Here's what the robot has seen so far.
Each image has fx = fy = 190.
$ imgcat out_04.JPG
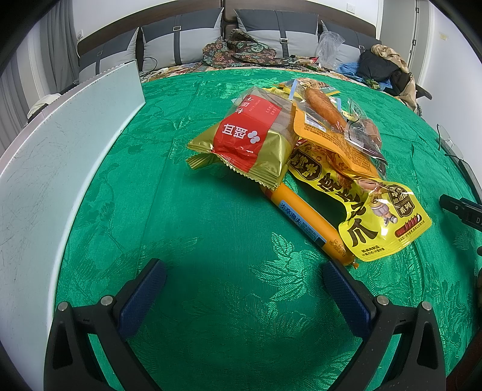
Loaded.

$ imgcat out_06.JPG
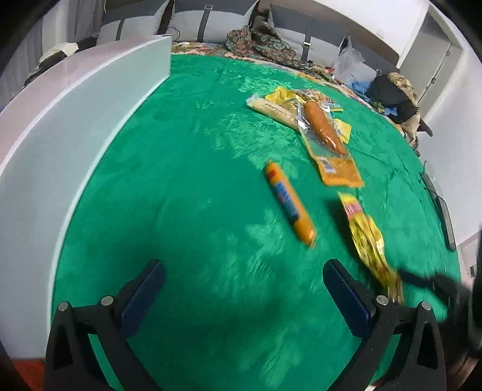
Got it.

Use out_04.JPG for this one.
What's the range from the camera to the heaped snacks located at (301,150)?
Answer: 159 millimetres
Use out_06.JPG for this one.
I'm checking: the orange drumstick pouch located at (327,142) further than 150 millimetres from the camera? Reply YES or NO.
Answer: YES
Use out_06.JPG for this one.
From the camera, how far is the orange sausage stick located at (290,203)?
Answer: 175 millimetres
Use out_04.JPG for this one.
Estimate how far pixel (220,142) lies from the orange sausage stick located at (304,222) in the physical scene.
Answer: 79 millimetres
